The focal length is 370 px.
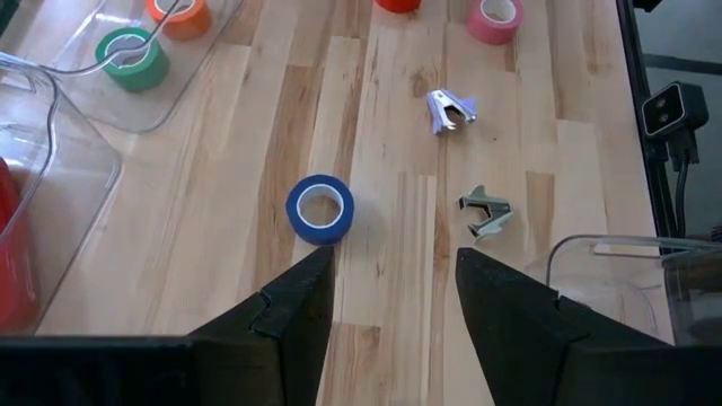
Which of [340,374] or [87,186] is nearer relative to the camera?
[340,374]

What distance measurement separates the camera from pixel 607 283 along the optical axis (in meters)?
0.345

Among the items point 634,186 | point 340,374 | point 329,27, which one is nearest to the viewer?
point 340,374

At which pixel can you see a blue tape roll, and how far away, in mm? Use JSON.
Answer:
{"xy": [318, 211], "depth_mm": 355}

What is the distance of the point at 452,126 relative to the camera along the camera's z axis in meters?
0.378

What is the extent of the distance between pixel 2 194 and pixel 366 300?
339mm

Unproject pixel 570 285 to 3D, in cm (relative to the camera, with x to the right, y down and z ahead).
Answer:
(19.5, 7.5, 34.2)

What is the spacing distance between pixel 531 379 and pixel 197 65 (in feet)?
1.448

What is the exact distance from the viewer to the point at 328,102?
39.7 centimetres

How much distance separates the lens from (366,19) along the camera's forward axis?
0.440 metres

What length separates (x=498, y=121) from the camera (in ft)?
1.314

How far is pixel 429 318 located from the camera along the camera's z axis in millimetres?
326

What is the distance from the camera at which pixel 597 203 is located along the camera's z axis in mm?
373

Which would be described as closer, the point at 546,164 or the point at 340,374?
the point at 340,374

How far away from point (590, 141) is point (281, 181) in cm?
33.6

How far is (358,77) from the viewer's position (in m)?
0.411

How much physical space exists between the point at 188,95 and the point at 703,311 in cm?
55.3

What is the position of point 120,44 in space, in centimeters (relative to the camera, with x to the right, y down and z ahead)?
(-25.5, -16.9, 37.8)
